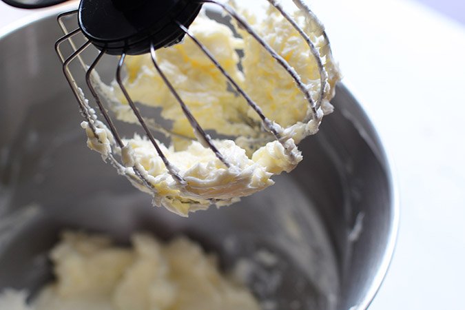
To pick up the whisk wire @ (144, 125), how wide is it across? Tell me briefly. The width of the whisk wire @ (144, 125) is 0.002 metres.
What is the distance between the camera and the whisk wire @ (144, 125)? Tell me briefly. The whisk wire @ (144, 125) sits 0.335 metres from the camera.
